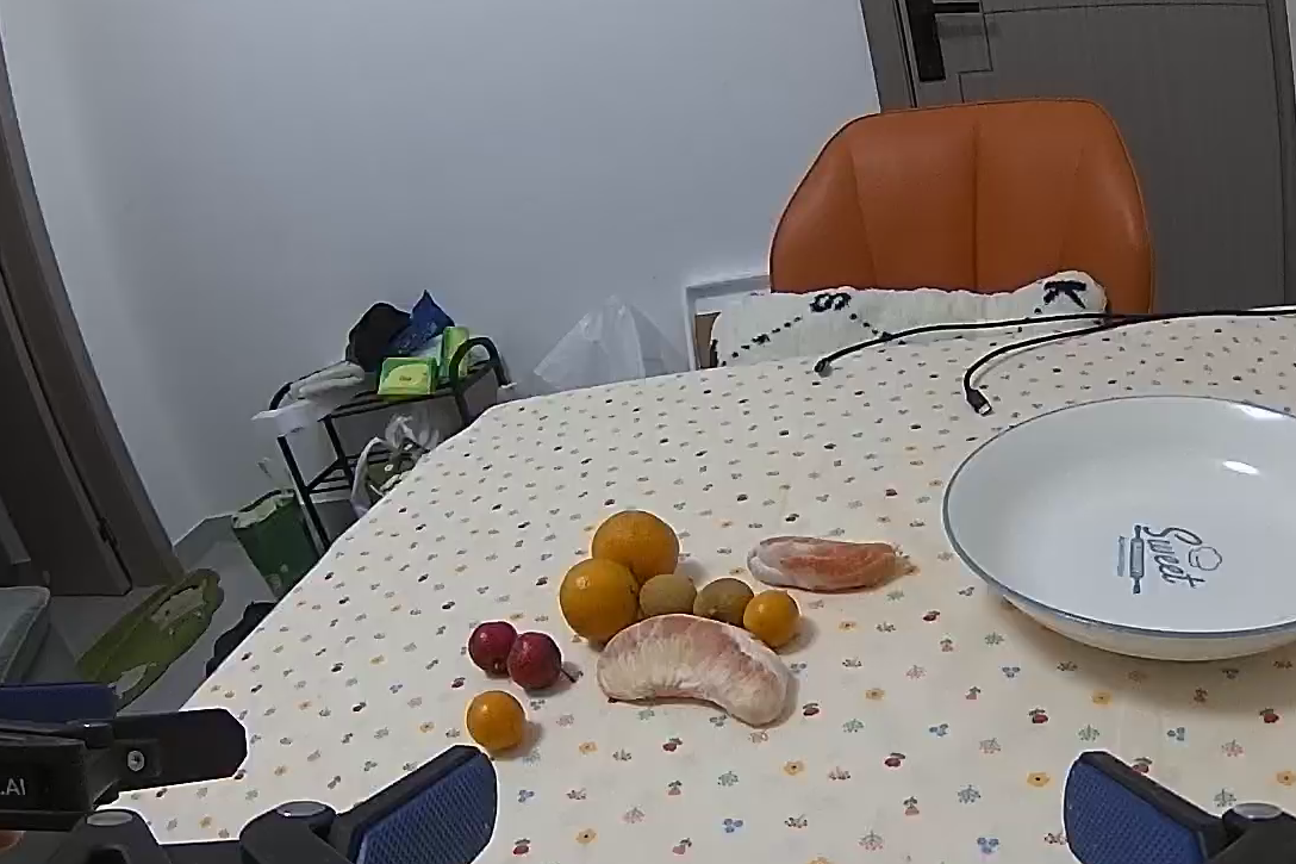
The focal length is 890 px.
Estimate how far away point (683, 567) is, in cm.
46.7
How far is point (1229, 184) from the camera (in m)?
1.61
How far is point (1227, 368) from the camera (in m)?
0.55
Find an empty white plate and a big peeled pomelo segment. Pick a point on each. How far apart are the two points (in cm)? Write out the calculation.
Empty white plate: pixel (1172, 532), depth ≈ 39.5 cm
Big peeled pomelo segment: pixel (698, 670), depth ≈ 36.6 cm
Difference across the image ≈ 22.8 cm
Depth difference = 39.5 - 36.6 = 2.9 cm
Straight-line distance = √(difference across the image² + depth difference²) = √(22.8² + 2.9²) = 23.0 cm
